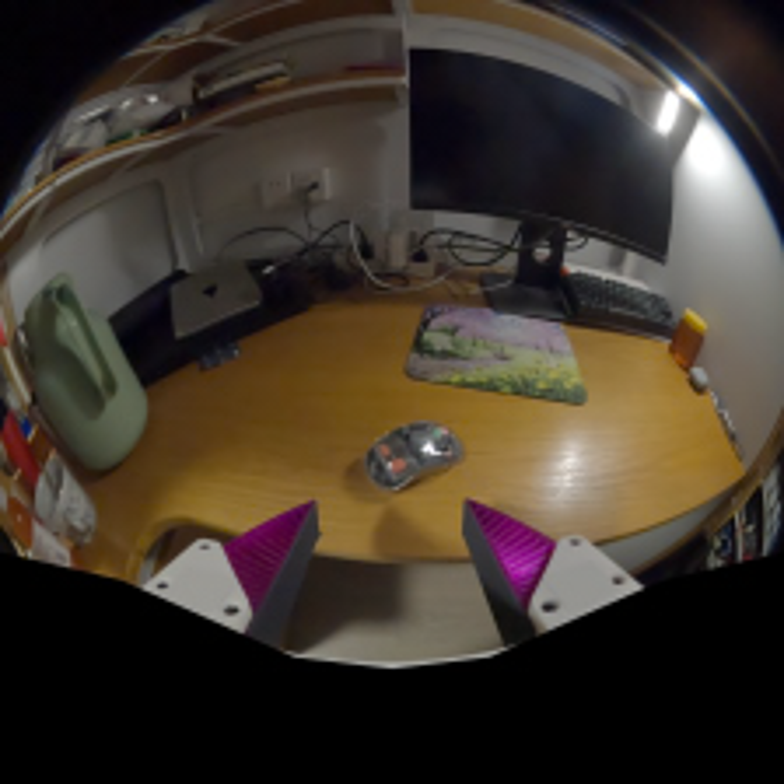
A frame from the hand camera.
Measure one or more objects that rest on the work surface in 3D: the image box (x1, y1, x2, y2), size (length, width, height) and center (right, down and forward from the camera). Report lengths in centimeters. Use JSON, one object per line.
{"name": "transparent computer mouse", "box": [364, 420, 466, 490], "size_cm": [9.6, 4.9, 3.4], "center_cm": [2.3, 6.4, 30.1]}

